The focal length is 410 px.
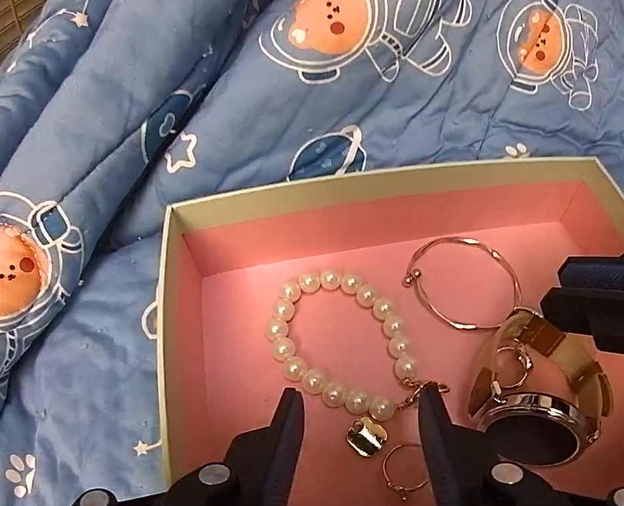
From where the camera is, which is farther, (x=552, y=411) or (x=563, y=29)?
(x=563, y=29)

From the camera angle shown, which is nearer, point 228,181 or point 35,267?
point 35,267

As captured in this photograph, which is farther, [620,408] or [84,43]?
[84,43]

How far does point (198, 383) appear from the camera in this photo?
14.7 cm

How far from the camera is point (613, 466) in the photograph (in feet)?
0.395

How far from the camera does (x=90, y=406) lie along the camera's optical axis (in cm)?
14.7

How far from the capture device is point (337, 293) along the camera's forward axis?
0.180m

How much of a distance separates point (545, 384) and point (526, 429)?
0.041 m

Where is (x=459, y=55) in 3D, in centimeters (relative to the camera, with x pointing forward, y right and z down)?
(21.2, 8.3, -11.9)

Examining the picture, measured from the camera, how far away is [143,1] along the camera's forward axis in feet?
0.520

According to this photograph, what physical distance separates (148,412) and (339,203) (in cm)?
11.6

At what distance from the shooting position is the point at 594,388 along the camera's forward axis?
12.8cm

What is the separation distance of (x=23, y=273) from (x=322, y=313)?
0.453 feet

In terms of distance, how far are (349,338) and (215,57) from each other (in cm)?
15.8

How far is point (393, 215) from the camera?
18.0 centimetres

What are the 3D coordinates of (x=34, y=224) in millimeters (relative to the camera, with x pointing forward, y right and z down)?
(154, -125, -16)

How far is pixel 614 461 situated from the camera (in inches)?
4.78

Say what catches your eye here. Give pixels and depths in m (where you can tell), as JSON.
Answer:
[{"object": "blue space-bear quilt", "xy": [364, 41], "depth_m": 0.188}, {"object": "pearl bracelet", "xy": [337, 336]}, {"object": "small gold ring", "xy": [404, 470]}, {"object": "pink-lined box", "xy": [203, 309], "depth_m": 0.178}, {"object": "watch", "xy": [539, 417], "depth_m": 0.110}, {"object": "thin wire bangle", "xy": [461, 286]}]
